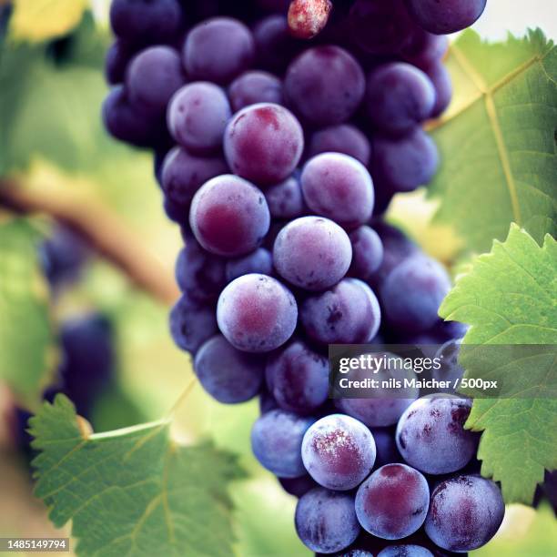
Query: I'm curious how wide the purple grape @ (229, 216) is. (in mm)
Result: 19
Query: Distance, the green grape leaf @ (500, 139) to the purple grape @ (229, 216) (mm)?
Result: 83
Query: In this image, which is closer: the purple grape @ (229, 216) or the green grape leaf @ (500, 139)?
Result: purple grape
